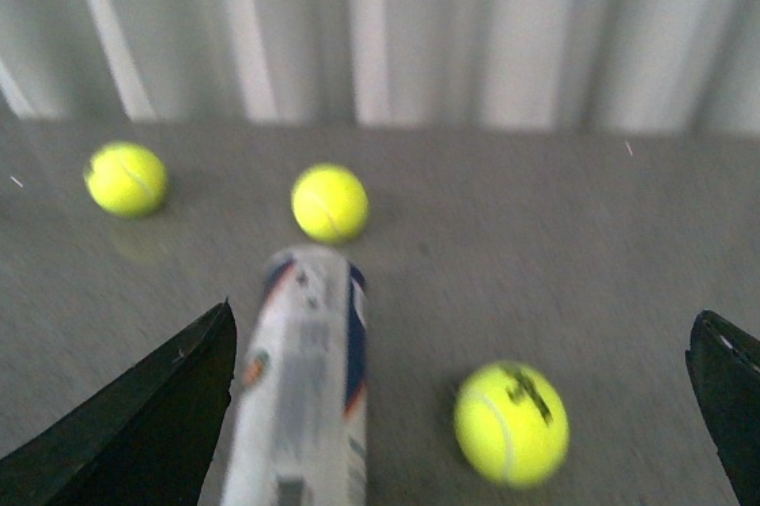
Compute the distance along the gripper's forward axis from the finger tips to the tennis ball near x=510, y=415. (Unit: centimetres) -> 13.3
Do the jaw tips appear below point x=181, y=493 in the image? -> no
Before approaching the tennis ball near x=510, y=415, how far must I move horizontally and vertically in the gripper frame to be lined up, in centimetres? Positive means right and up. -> +5.0, -19.5
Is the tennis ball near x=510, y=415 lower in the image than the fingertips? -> yes
